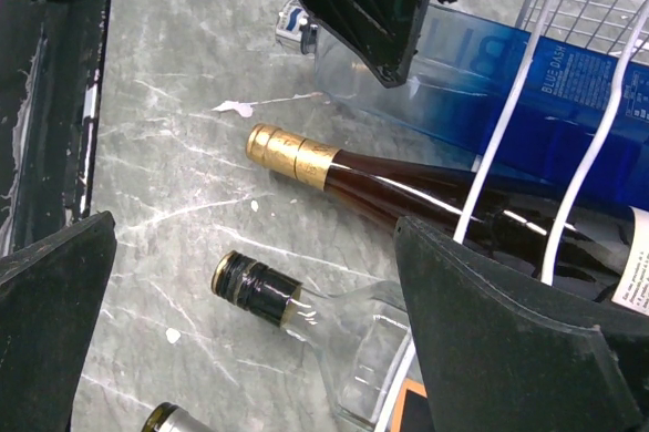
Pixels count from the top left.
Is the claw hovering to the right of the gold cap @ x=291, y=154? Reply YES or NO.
NO

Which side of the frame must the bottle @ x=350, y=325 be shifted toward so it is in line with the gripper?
left

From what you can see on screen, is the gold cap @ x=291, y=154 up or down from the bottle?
up

